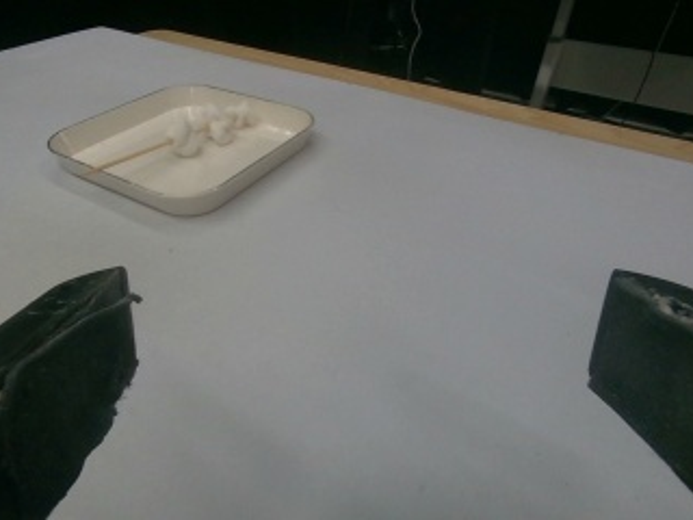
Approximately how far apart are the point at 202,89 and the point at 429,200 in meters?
0.23

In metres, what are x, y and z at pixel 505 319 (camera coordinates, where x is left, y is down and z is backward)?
(-0.074, 0.028, -0.225)

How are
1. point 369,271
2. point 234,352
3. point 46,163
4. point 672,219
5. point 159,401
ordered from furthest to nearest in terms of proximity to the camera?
1. point 46,163
2. point 672,219
3. point 369,271
4. point 234,352
5. point 159,401

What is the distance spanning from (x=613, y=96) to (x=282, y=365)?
1.72 metres

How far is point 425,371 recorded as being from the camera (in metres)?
0.20

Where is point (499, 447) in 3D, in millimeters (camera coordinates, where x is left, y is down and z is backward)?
(-55, 68, -175)

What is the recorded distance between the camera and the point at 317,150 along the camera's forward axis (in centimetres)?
35.3

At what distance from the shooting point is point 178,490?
0.15 metres

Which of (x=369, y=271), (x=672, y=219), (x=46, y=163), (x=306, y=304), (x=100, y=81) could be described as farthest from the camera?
(x=100, y=81)

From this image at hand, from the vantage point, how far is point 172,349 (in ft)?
0.66

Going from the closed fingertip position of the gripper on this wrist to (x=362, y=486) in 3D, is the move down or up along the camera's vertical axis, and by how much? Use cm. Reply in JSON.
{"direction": "down", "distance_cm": 7.1}

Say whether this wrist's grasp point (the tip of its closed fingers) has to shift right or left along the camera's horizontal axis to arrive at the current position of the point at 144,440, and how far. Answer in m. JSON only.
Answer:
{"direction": "left", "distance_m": 0.075}

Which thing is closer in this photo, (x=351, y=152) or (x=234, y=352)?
(x=234, y=352)

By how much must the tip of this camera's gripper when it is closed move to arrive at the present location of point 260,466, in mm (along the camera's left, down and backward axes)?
(31, 66, -51)

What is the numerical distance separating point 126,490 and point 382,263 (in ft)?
0.51

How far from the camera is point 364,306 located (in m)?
0.23

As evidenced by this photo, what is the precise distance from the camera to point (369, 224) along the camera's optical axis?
28.1 centimetres

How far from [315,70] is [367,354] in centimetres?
44.0

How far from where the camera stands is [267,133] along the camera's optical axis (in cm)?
36.9

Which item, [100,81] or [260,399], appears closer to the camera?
[260,399]

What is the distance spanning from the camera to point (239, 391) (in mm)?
187

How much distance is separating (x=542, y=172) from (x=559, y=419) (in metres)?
0.20

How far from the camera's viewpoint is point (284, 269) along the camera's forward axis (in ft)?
0.81

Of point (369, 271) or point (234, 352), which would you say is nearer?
point (234, 352)

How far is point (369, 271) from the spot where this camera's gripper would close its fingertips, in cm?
13.5

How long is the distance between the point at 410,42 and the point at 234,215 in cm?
175.5

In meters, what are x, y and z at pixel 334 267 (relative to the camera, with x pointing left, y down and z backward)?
(0.007, 0.004, -0.249)
